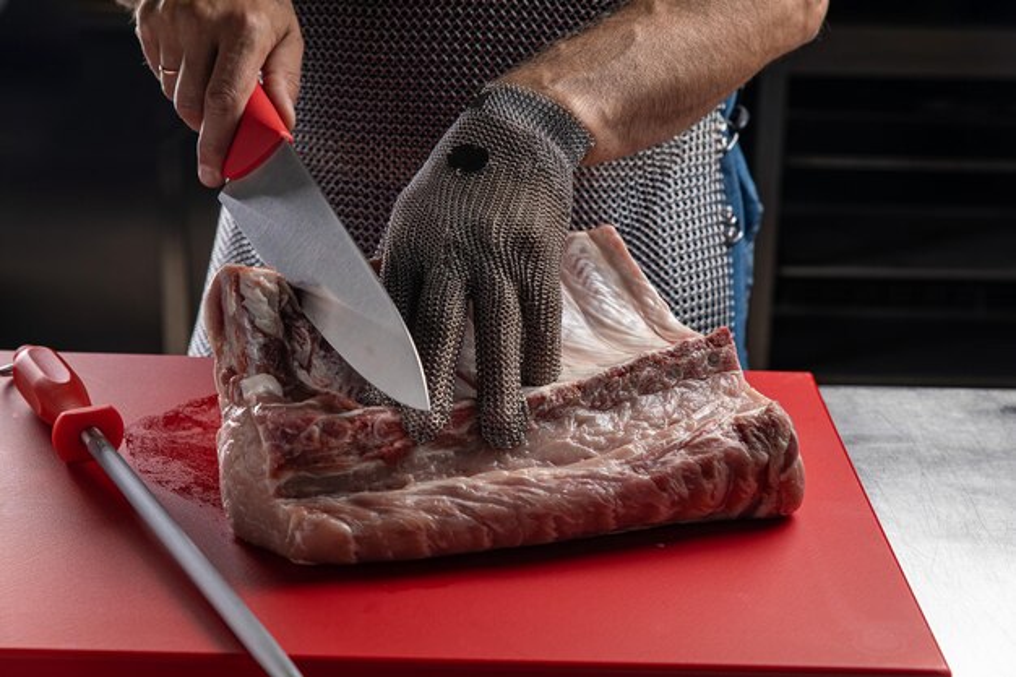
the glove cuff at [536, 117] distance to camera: 139 centimetres.
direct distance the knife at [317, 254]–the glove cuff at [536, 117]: 21 centimetres.
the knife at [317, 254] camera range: 125 centimetres.
